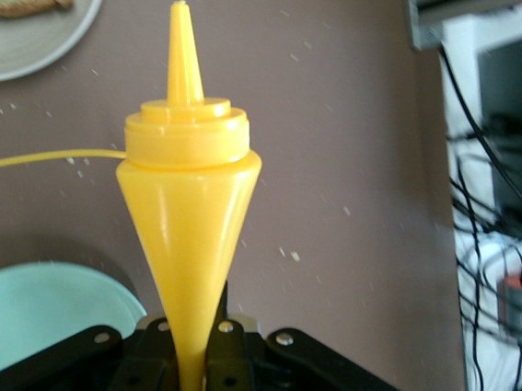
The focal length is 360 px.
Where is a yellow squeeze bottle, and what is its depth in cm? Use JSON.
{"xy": [187, 177], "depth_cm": 9.7}
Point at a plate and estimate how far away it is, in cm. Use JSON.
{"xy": [1, 50], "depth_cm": 27.4}
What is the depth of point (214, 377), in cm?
8.7
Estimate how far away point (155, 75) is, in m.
0.320
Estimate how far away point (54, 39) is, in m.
0.277
